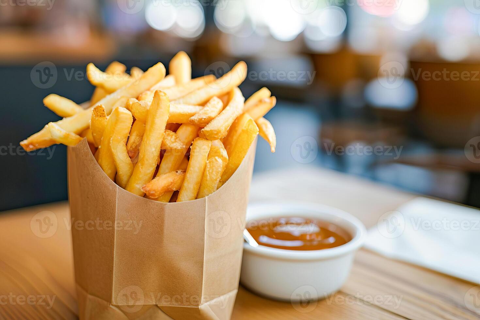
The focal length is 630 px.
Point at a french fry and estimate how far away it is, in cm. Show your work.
Pixel: (85, 115)
Edges: (24, 149), (164, 69)
Span in pixels = √((164 - 24)² + (149 - 69)²) = 161 px
True span ≈ 9.5 cm
Depth = focal length · true span / span in pixels = 630 · 9.5 / 161 = 37.2 cm
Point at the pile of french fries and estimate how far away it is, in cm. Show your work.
Pixel: (162, 128)
Edges: (22, 141), (273, 132)
Span in pixels = √((273 - 22)² + (141 - 132)²) = 251 px
True span ≈ 14.4 cm
Depth = focal length · true span / span in pixels = 630 · 14.4 / 251 = 36.1 cm
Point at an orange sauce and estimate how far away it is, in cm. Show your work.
Pixel: (297, 234)
Edges: (247, 228), (350, 237)
Span in pixels = √((350 - 247)² + (237 - 228)²) = 103 px
True span ≈ 7.1 cm
Depth = focal length · true span / span in pixels = 630 · 7.1 / 103 = 43.4 cm
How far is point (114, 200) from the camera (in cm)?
34.7
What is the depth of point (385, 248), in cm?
47.7
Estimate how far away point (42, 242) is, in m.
0.484
